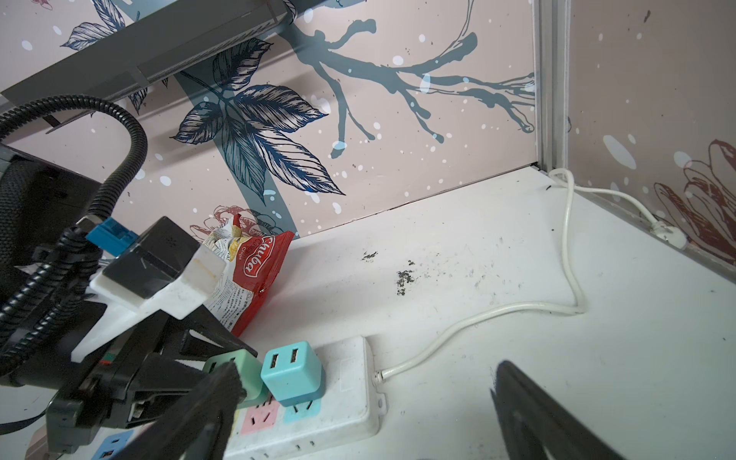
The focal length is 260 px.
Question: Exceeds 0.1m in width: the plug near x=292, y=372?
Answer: No

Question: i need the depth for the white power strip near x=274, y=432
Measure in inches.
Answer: 9in, roughly.

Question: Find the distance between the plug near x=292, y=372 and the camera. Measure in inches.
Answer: Approximately 8in.

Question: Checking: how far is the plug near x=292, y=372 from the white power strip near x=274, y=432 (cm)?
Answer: 6cm or so.

